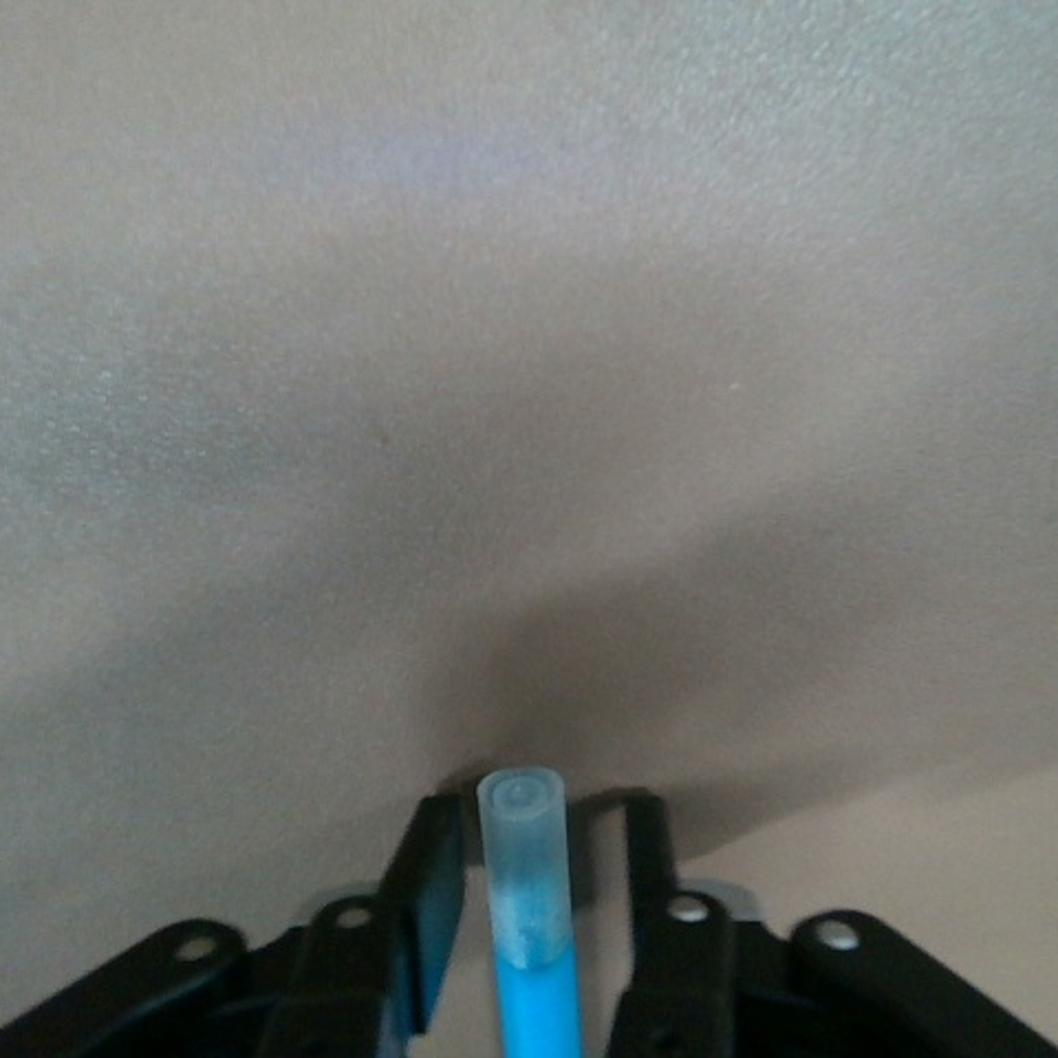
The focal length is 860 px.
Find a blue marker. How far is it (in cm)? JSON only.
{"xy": [521, 799], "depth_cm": 14.9}
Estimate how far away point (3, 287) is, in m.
0.13
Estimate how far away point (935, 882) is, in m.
0.17
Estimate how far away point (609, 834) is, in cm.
16.4
